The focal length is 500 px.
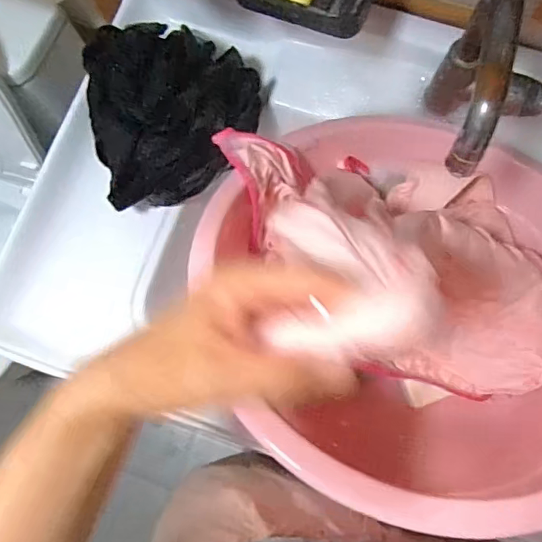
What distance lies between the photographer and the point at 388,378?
1.733 feet

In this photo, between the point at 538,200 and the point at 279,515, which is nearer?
the point at 279,515

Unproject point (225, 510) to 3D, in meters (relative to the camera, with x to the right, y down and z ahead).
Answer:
(-0.038, 0.205, 0.442)

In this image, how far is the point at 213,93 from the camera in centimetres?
53.6

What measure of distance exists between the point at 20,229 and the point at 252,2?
351 mm

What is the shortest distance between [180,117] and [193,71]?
50mm

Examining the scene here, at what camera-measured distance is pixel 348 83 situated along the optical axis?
0.580 m

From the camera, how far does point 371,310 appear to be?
23.6 cm

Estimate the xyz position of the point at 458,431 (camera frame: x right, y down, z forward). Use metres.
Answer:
(0.200, 0.171, 0.529)

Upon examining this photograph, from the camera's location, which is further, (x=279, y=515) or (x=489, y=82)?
(x=279, y=515)

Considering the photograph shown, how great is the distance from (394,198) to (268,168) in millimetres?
154

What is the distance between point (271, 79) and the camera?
0.605m

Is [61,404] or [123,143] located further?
[123,143]

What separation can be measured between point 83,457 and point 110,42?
434mm

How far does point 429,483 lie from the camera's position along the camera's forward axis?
490mm

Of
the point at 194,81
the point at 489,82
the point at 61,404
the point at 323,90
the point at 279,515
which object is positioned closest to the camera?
the point at 61,404

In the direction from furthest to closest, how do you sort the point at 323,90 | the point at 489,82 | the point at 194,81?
1. the point at 323,90
2. the point at 194,81
3. the point at 489,82

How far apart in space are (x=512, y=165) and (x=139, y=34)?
430 mm

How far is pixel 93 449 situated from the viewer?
269 mm

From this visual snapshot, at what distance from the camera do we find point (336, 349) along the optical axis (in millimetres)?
237

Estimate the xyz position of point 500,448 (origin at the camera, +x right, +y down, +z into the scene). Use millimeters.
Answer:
(228, 175, 490)

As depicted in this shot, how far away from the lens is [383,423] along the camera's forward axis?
1.722 ft

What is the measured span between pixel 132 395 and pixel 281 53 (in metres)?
0.466
